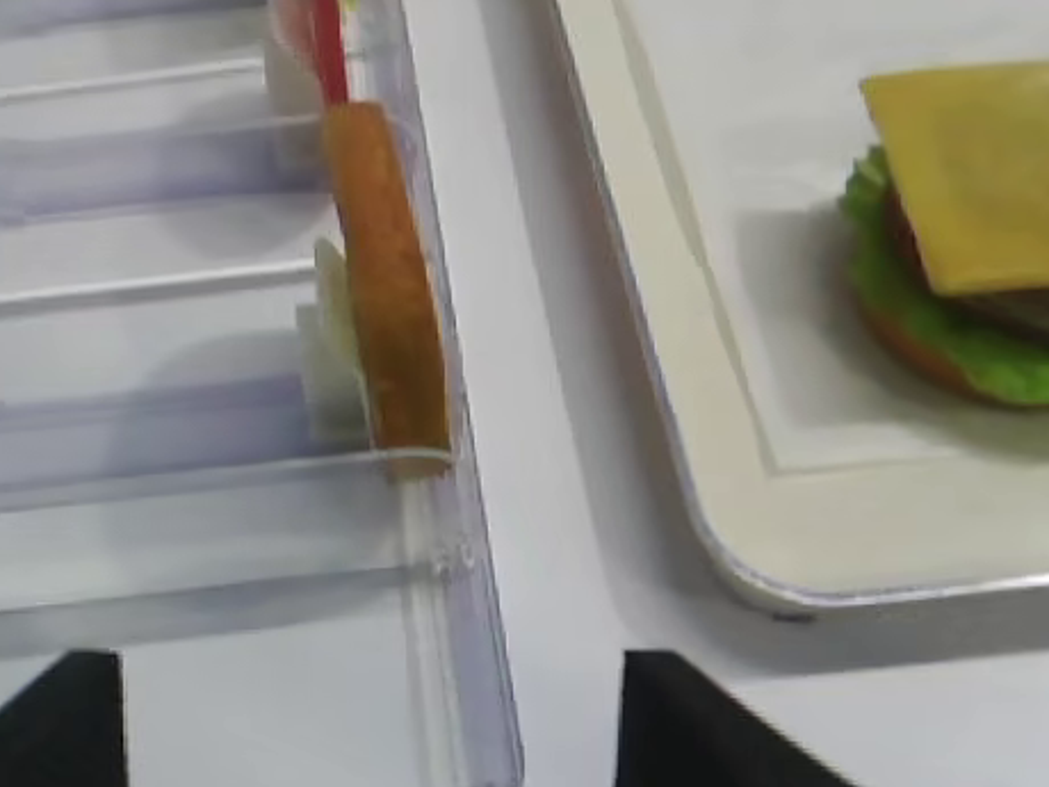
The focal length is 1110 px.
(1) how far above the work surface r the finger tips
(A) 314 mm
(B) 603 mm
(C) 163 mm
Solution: (C)
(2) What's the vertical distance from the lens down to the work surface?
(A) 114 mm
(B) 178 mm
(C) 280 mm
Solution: (C)
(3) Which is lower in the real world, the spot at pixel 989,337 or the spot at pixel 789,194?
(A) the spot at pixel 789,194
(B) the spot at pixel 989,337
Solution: (A)
